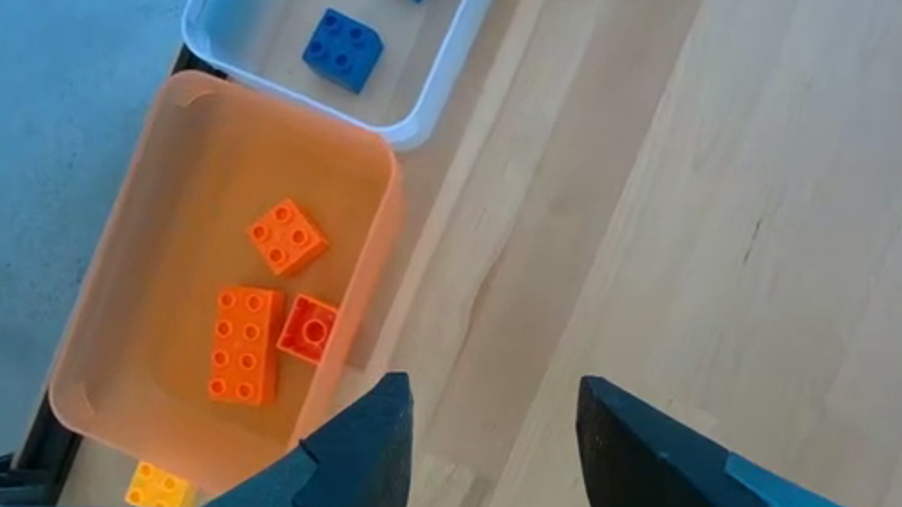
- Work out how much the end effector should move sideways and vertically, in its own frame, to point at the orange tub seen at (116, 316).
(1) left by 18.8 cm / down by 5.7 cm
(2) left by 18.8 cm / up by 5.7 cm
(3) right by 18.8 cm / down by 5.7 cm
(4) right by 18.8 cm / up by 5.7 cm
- 1
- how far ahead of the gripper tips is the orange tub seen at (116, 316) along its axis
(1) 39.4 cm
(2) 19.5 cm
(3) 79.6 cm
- 2
